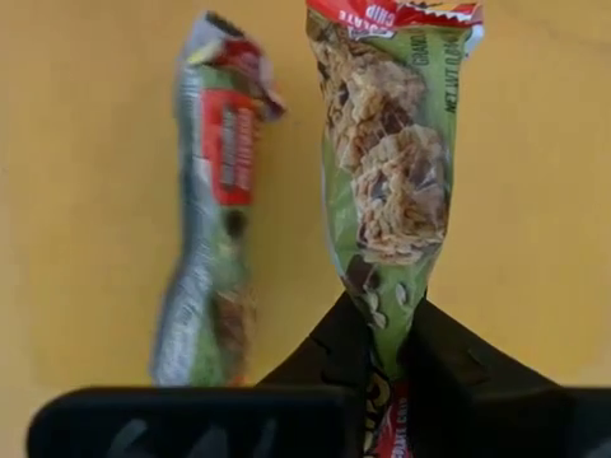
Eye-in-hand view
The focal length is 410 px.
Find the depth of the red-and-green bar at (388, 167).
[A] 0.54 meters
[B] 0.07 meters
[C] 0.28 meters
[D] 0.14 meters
[B]
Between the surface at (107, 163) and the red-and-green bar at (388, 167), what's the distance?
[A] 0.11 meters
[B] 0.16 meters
[A]
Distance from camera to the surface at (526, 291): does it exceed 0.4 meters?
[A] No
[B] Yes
[A]
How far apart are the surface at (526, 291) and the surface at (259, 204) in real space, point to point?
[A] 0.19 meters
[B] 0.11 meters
[B]
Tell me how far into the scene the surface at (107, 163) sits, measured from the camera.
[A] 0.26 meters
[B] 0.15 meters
[B]
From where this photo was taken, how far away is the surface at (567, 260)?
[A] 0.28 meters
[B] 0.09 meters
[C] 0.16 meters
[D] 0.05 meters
[C]
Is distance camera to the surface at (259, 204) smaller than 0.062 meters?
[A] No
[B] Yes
[A]
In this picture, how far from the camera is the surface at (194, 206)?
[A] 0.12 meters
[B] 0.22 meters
[A]
